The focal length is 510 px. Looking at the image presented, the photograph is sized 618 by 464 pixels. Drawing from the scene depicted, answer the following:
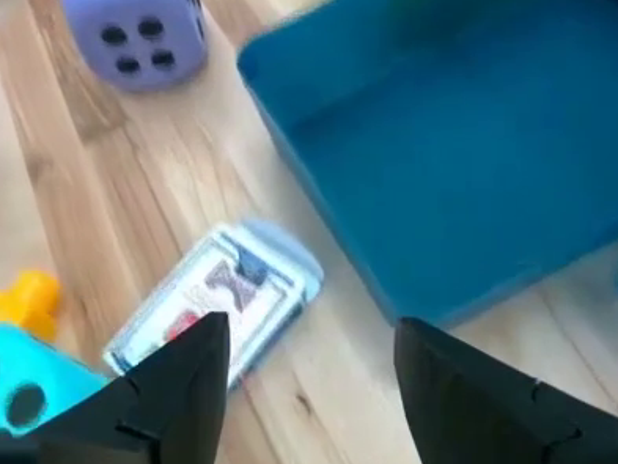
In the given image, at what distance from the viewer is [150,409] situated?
2.46 inches

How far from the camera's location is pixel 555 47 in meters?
0.341

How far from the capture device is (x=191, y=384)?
0.233 ft

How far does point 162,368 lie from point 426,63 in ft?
1.047

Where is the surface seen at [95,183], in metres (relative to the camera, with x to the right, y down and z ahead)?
(-0.146, -0.033, 0.337)

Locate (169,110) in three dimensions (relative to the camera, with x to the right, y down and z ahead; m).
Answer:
(-0.101, -0.086, 0.360)

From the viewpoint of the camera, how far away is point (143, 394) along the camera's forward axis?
67 millimetres

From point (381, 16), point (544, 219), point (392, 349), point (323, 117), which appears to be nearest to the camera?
point (392, 349)

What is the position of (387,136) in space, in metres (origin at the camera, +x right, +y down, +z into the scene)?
(0.048, -0.060, 0.326)

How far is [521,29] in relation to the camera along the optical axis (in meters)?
0.352

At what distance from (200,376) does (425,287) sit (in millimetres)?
215

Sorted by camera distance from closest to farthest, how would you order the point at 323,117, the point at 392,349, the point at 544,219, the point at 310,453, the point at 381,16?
1. the point at 310,453
2. the point at 392,349
3. the point at 544,219
4. the point at 381,16
5. the point at 323,117

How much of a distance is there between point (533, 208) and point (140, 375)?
26.5 cm

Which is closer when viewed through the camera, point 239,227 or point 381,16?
point 239,227

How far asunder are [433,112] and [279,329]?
170 mm

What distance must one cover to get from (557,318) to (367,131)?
153 mm

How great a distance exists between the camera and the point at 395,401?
0.823 feet

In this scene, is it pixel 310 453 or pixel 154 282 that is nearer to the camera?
pixel 310 453

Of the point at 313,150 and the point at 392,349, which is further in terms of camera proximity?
the point at 313,150

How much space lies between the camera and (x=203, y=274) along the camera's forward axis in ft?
0.901

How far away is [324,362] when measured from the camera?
263 mm

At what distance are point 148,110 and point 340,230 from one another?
0.196 m

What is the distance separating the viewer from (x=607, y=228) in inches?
9.92
